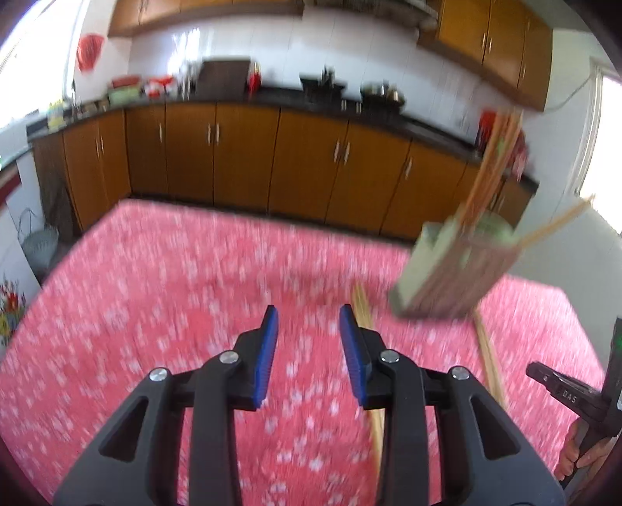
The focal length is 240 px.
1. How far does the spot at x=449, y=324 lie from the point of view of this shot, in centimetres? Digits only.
28
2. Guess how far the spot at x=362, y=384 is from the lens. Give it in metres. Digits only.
0.07
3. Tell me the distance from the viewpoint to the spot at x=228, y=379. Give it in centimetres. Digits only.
7
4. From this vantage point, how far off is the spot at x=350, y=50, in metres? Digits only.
1.27
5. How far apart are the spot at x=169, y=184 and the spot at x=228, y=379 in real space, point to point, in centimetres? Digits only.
176
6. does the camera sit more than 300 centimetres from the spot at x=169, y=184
No.
